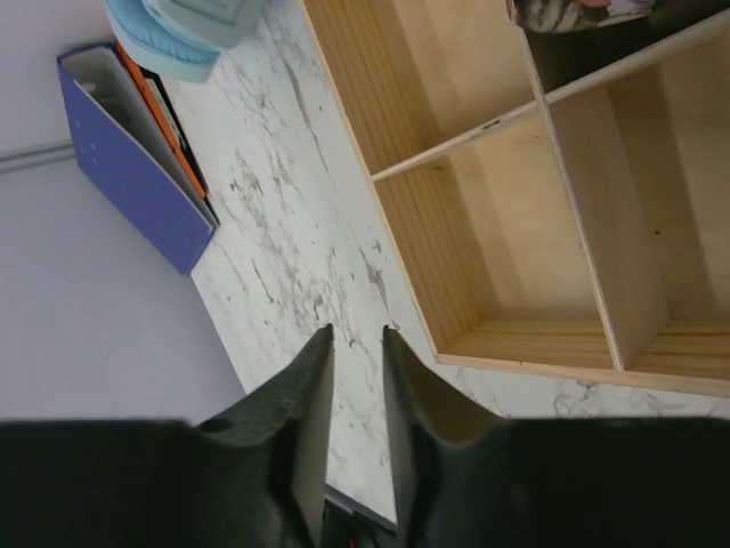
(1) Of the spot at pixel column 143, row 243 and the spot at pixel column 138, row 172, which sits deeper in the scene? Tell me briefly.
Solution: The more distant is the spot at pixel column 143, row 243.
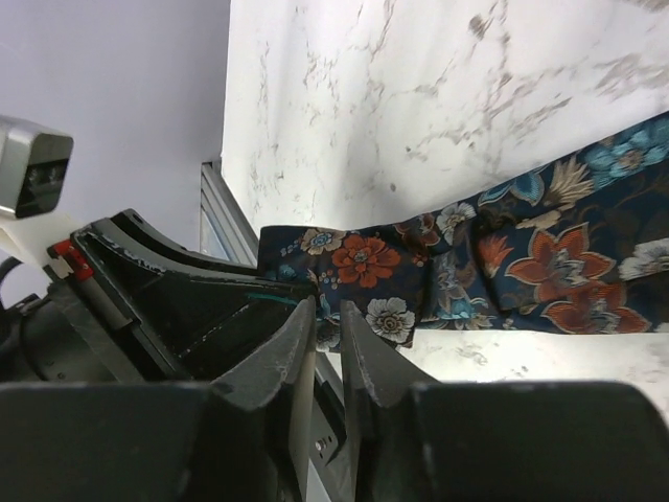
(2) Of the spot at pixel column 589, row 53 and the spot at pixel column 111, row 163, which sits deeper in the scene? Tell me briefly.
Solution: The more distant is the spot at pixel column 111, row 163.
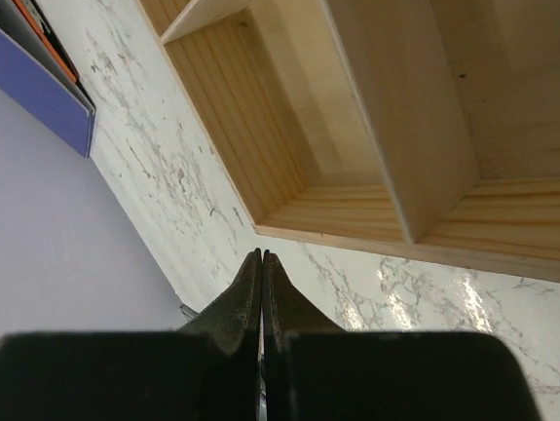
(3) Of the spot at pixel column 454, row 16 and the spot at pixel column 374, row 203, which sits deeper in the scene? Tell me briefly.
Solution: The more distant is the spot at pixel column 374, row 203.
